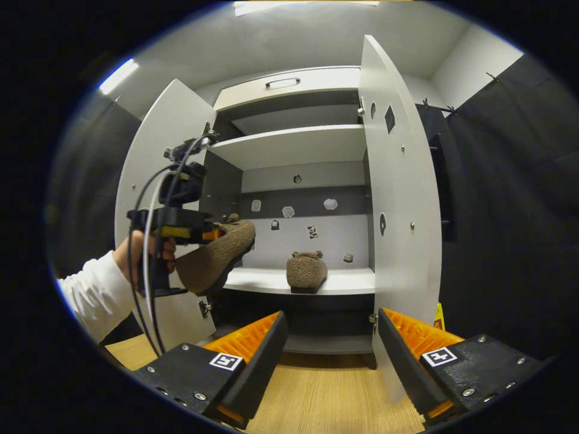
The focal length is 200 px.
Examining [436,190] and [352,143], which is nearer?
[436,190]

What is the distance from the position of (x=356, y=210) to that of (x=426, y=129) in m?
0.71

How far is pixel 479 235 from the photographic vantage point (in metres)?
0.55

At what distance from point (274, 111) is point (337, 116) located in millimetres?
224

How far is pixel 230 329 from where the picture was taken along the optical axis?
0.50 meters

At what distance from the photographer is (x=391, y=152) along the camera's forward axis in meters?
0.22

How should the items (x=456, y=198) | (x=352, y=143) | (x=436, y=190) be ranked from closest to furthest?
(x=436, y=190) → (x=352, y=143) → (x=456, y=198)

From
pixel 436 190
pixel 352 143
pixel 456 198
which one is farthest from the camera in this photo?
pixel 456 198

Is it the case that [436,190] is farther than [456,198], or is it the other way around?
[456,198]

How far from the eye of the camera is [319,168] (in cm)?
72.3

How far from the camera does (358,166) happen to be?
68.1cm

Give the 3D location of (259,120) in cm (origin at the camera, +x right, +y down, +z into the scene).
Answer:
(-12.8, -40.2, 62.8)

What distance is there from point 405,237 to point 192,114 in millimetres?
602

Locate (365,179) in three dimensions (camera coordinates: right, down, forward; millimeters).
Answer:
(267, -154, 641)

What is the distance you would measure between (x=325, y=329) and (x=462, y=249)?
0.73m

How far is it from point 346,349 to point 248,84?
972 millimetres

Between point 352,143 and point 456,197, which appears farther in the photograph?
point 456,197

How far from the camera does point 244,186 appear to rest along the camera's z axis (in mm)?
800

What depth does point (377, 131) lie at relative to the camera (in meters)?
0.28

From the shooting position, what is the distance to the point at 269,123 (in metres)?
0.65

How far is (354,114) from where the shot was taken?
22.09 inches

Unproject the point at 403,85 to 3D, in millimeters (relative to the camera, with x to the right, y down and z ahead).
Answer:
(126, -188, 152)

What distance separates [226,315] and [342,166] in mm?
763
